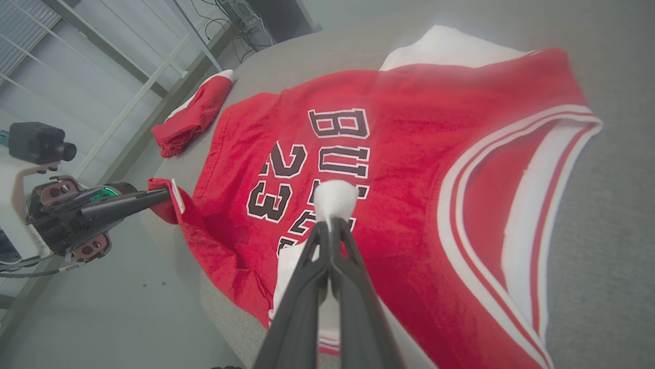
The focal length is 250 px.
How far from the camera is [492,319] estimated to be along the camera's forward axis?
136 mm

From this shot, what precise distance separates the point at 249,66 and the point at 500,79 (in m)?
0.514

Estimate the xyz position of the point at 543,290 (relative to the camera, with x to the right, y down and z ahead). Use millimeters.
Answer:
(118, 58, 133)

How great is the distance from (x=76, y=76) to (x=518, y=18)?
77.53 inches

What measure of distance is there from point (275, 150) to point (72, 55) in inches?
69.95

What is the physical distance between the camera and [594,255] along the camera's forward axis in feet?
0.422

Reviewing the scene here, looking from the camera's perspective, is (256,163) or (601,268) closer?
(601,268)

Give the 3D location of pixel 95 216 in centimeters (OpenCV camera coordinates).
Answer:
(-22.2, 3.1, 23.2)

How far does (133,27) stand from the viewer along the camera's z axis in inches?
54.74

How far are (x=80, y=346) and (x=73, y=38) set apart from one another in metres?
1.538

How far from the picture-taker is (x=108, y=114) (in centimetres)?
147.6

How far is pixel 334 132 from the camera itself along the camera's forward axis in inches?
9.94

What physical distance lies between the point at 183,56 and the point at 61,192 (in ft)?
5.679

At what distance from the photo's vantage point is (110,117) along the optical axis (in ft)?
4.880

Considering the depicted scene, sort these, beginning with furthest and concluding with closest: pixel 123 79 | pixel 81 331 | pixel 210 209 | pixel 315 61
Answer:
pixel 123 79
pixel 81 331
pixel 315 61
pixel 210 209

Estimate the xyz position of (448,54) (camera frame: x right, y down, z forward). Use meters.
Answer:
(0.122, -0.132, 0.249)

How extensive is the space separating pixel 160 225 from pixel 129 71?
1.583 meters

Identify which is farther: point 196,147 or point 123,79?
point 123,79

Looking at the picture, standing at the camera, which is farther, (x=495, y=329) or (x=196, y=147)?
(x=196, y=147)

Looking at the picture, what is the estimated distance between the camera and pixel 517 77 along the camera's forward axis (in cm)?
18.9

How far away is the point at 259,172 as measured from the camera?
299mm

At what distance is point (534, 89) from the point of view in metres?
0.180

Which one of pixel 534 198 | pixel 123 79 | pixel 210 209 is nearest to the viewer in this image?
pixel 534 198
